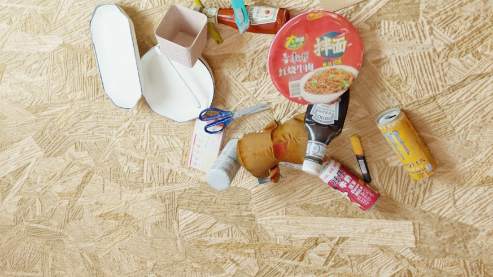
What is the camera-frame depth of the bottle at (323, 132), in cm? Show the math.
Opposite edges: (337, 98), (318, 175)
True span across the line of sight ≈ 16.3 cm
Span in pixels = √((337 - 318)² + (175 - 98)²) = 79 px
Focal length ≈ 520 px
Distance from the camera = focal length × true span / span in pixels = 520 × 16.3 / 79 = 107.3 cm
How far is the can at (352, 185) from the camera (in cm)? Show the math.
Opposite edges: (323, 166), (375, 204)
True span across the line of sight ≈ 14.5 cm
Span in pixels = √((375 - 323)² + (204 - 166)²) = 64 px
Distance from the camera = focal length × true span / span in pixels = 520 × 14.5 / 64 = 117.8 cm
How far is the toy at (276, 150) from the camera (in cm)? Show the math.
Opposite edges: (237, 146), (306, 146)
True span across the line of sight ≈ 15.6 cm
Span in pixels = 306 - 237 = 69 px
Distance from the camera = focal length × true span / span in pixels = 520 × 15.6 / 69 = 117.6 cm
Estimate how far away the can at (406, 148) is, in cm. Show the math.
Opposite edges: (385, 110), (429, 176)
True span across the line of sight ≈ 16.1 cm
Span in pixels = √((429 - 385)² + (176 - 110)²) = 79 px
Distance from the camera = focal length × true span / span in pixels = 520 × 16.1 / 79 = 106.0 cm
